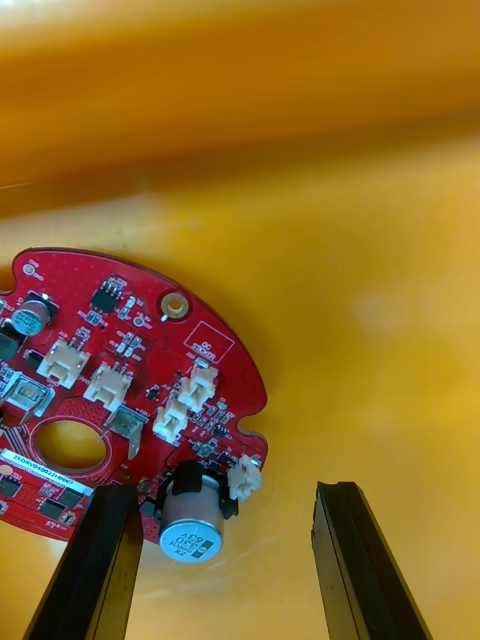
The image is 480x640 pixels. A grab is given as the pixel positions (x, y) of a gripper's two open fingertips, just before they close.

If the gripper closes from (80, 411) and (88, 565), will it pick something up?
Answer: No

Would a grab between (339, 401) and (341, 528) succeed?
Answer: No

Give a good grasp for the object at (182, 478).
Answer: [[132, 466], [260, 521]]

